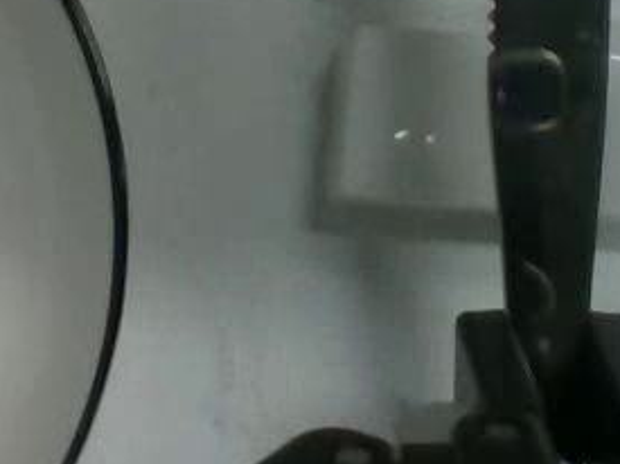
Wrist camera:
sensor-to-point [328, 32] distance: 24.5 centimeters.
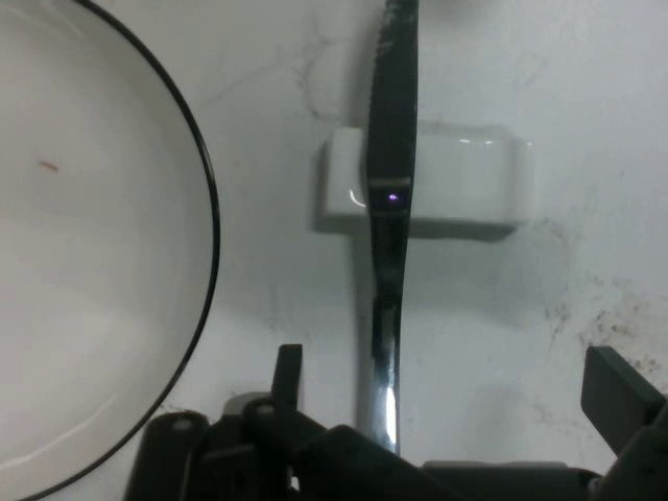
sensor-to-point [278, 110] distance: 23.2 centimeters.
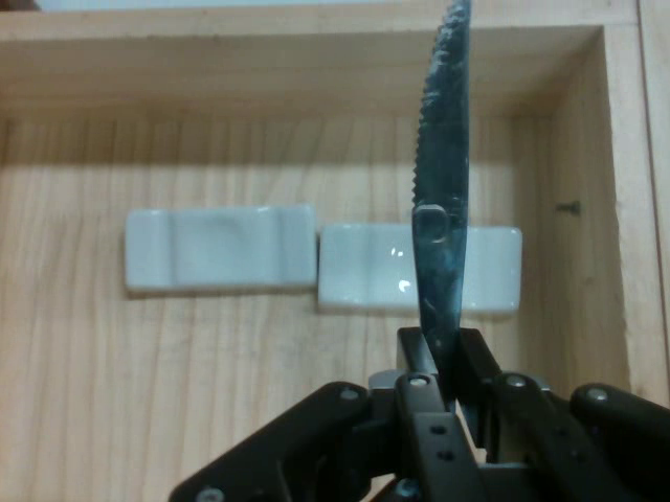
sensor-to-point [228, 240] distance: 35.1 centimeters.
